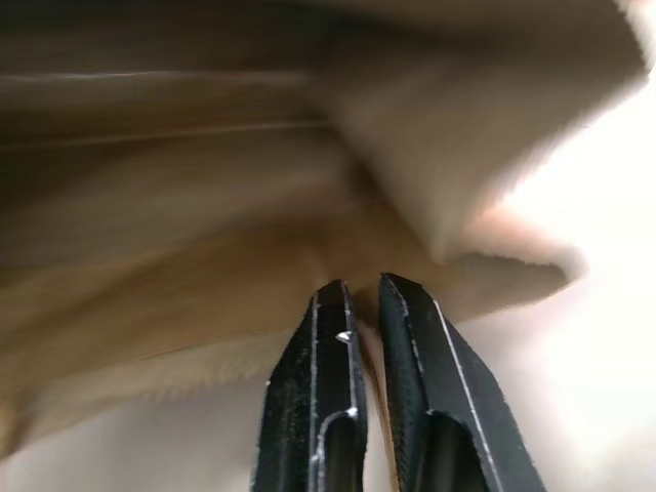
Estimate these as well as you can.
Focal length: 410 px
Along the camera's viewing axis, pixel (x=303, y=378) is 6 cm out.
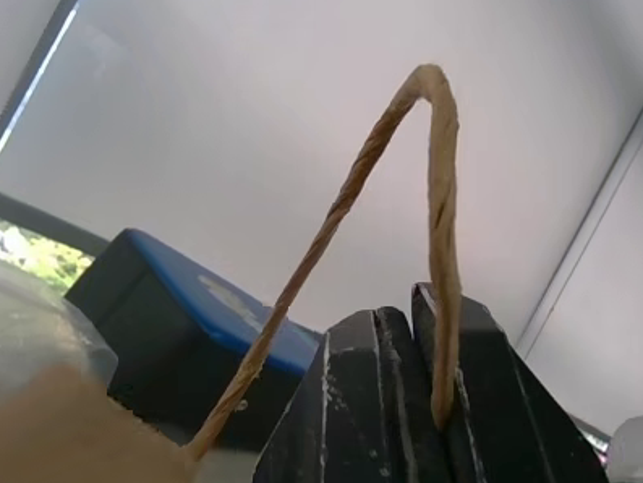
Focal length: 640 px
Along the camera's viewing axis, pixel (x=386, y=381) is 7 cm out.
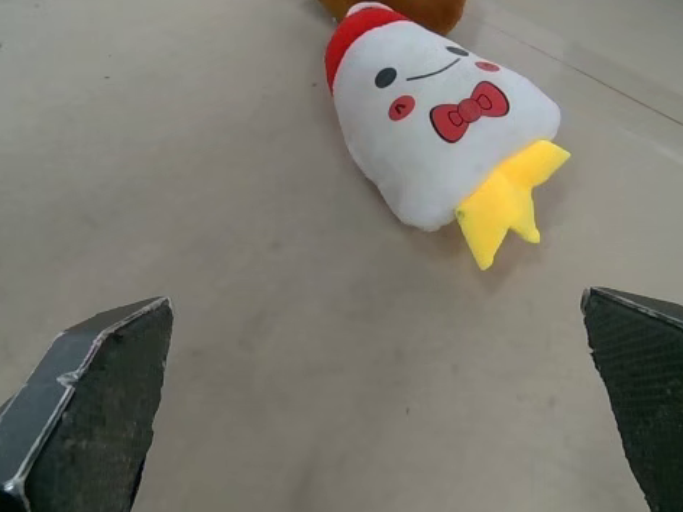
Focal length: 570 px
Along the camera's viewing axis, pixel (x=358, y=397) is 18 cm out.
